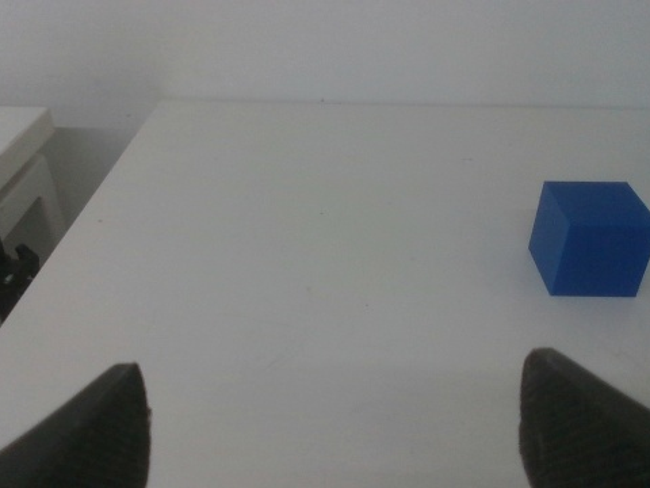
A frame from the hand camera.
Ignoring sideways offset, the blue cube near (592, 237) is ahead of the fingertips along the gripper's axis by 8in.
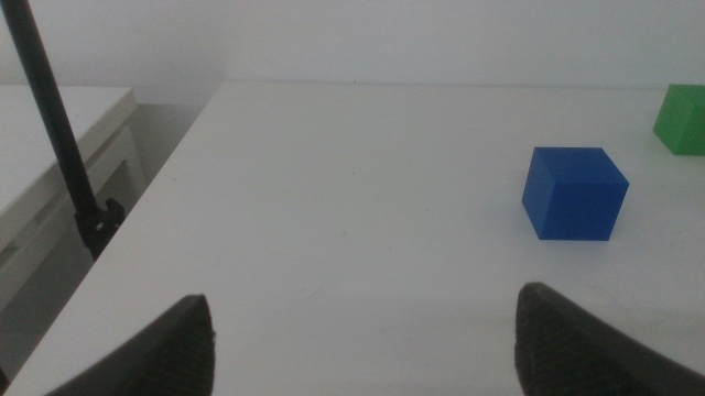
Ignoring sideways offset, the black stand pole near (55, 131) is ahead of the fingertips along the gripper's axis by 12in.
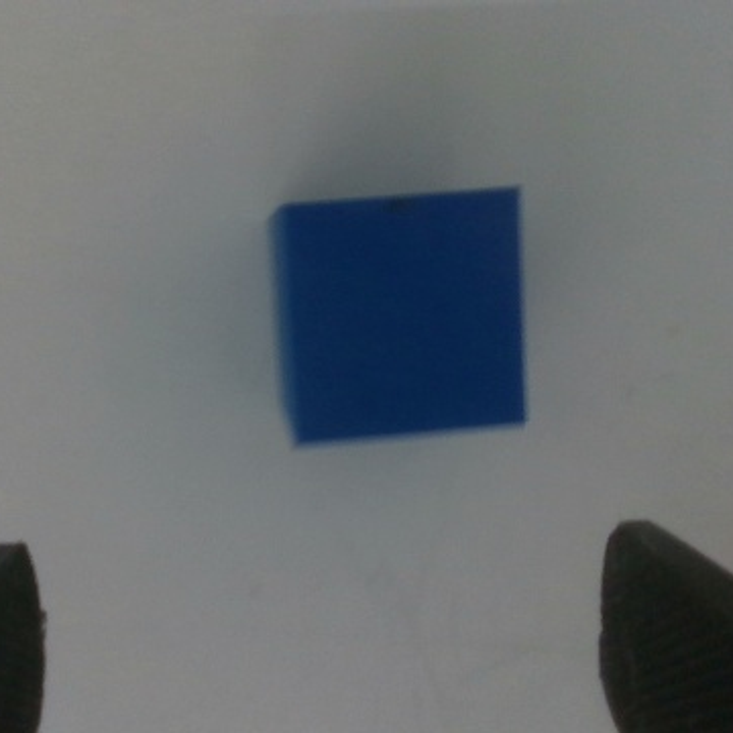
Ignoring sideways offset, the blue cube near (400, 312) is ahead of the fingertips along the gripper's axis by 3in.
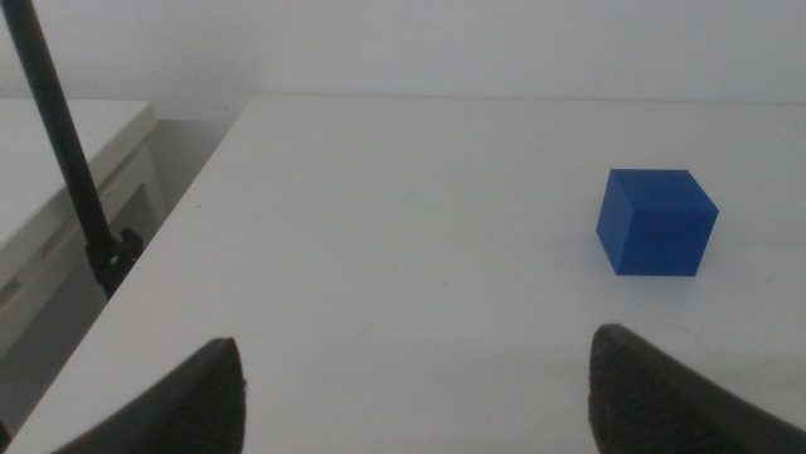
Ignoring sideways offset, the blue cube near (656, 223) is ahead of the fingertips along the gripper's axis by 8in.
